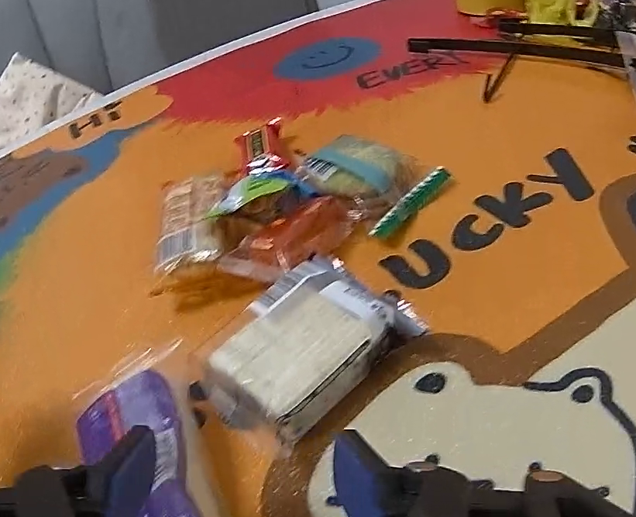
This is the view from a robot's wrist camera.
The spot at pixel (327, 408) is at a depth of 21.1 cm.
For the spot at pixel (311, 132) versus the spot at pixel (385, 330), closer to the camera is the spot at pixel (385, 330).
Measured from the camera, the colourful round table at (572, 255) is 25.3 cm away.
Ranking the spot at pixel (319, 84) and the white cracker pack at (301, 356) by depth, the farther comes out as the spot at pixel (319, 84).
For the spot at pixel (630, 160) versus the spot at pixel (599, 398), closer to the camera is the spot at pixel (599, 398).
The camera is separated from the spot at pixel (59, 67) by 98.1 cm.
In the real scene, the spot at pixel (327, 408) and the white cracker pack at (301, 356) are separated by 2.2 cm, point to point.
